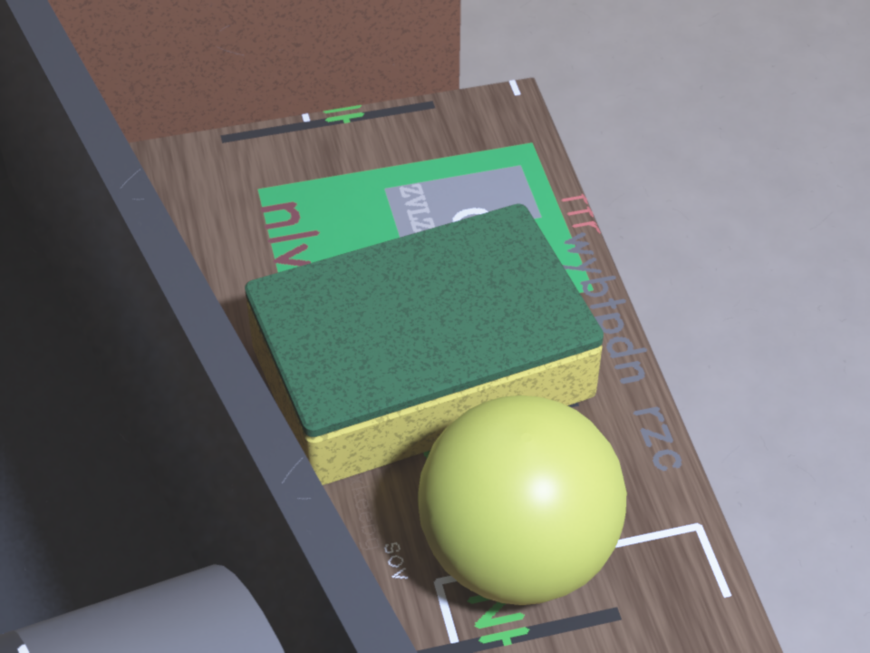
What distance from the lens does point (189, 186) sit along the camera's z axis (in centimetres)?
64.3

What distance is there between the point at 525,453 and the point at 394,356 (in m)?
0.08

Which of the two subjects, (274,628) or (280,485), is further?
(274,628)

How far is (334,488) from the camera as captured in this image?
547 millimetres

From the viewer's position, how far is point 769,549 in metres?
1.50

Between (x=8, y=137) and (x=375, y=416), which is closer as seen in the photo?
(x=375, y=416)

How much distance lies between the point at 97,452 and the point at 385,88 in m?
0.40

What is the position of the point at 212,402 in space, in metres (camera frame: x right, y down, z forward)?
(-0.053, 0.018, 0.370)

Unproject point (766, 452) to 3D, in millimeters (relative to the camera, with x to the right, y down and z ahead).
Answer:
(334, 126, 1579)

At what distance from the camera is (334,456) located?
0.54m

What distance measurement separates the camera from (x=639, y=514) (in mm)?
540

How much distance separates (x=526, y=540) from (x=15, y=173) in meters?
0.27

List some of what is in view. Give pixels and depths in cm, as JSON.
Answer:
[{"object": "ball", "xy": [522, 500], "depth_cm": 47.1}]

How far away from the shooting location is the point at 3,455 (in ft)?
1.81

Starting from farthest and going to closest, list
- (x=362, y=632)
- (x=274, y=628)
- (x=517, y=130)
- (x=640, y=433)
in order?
(x=517, y=130), (x=640, y=433), (x=274, y=628), (x=362, y=632)

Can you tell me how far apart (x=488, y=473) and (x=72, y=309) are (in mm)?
203

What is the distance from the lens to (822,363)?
165.3 cm

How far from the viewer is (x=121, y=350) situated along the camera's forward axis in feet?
1.64
